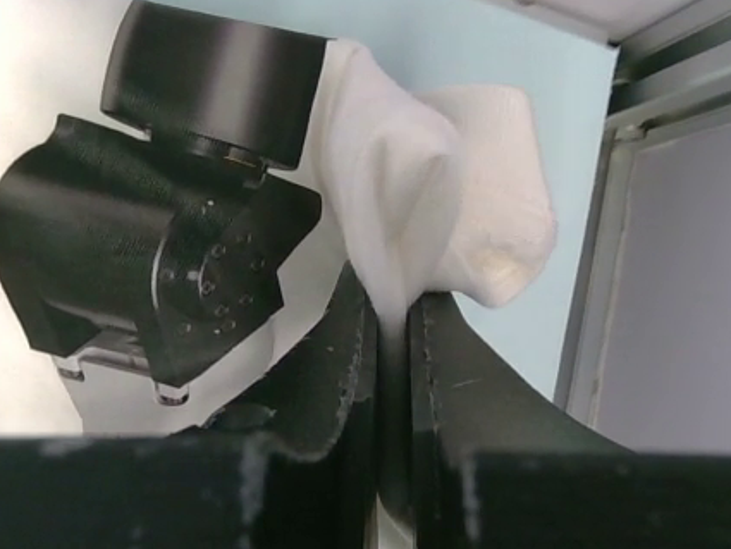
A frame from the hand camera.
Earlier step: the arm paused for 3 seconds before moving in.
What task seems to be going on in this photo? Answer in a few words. Gripping a white cloth
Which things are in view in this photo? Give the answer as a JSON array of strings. ["white cloth", "black gripper fingers", "black mechanical device", "light blue surface", "grey metal frame"]
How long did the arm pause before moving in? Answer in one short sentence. The arm paused for 3 seconds.
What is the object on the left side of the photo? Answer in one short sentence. It is a black mechanical device with a cylindrical top part and small bolts on its side.
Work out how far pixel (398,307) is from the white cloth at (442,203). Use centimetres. 2.4 cm.
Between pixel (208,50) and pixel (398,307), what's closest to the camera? Pixel (398,307).
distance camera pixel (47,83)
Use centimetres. 19.8 cm.
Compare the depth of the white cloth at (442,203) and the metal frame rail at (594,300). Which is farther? The metal frame rail.
